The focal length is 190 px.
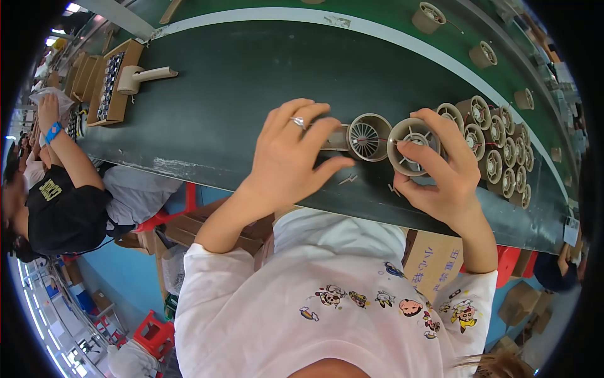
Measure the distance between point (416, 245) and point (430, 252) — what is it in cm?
9.1

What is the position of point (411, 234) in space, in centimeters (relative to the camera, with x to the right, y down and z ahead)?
(41.3, 13.6, 61.0)

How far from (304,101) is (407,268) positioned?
0.705 metres

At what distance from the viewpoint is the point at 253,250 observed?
57.2cm

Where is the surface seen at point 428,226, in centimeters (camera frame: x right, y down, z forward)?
(21.6, 5.0, 26.8)

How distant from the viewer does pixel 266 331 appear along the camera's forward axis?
164 mm

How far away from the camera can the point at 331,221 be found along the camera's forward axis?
0.416m

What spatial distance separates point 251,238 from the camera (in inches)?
25.27

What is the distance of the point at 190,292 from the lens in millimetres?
214

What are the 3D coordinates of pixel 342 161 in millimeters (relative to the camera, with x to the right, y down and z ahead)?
(49, -39, 207)

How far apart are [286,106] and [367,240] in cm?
30.7

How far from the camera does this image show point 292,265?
0.940ft

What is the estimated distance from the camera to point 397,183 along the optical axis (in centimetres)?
18.1

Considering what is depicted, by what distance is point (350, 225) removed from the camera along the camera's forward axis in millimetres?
391

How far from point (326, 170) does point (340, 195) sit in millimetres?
81

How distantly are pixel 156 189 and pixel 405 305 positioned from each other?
0.825m

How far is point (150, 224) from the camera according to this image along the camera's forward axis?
0.702m
